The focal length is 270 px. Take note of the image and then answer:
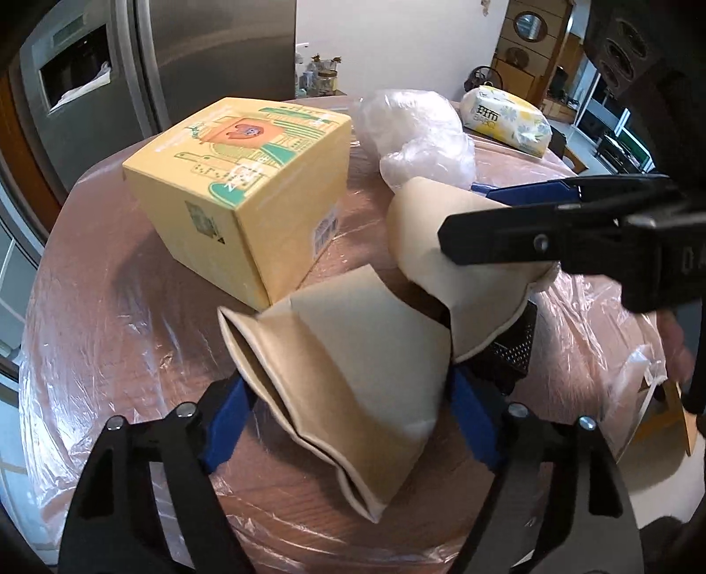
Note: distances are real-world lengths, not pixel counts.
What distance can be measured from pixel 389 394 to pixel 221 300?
0.321 feet

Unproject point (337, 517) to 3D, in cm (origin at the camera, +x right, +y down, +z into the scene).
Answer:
(-0.6, 9.9, 8.6)

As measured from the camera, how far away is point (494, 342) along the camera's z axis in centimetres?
11.0

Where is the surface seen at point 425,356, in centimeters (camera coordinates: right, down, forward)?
(3.1, 2.8, 10.6)

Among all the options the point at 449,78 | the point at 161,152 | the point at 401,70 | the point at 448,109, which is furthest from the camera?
the point at 449,78

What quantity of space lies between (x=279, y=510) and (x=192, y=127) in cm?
17.7

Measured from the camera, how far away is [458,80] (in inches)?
67.36

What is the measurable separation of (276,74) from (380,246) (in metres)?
0.857

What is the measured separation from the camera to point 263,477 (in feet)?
0.304

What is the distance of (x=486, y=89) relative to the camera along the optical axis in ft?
0.847

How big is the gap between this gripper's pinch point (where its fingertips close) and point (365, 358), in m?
0.027

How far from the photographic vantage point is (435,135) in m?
0.144

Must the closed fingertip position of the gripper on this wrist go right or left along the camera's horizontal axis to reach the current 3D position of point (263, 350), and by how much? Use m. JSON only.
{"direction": "left", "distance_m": 0.033}

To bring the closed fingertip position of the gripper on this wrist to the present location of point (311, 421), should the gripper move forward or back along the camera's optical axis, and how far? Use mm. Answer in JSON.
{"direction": "back", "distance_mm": 37}

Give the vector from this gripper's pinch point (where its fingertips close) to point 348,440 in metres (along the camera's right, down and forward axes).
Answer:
(-0.001, 0.025, -0.035)

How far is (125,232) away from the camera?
15.3 cm

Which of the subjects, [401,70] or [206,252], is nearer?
[206,252]

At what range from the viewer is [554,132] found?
891 millimetres

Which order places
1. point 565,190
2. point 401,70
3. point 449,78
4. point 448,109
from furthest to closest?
point 449,78
point 401,70
point 448,109
point 565,190

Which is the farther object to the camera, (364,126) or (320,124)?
(364,126)

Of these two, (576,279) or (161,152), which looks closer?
(161,152)

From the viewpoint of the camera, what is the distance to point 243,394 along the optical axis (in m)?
0.094

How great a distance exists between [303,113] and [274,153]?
0.121 ft

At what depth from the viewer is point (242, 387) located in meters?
0.094

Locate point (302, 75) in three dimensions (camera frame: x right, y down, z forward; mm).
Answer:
(-279, -1243, 1199)

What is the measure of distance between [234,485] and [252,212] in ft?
0.370

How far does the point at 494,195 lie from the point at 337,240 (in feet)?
0.337
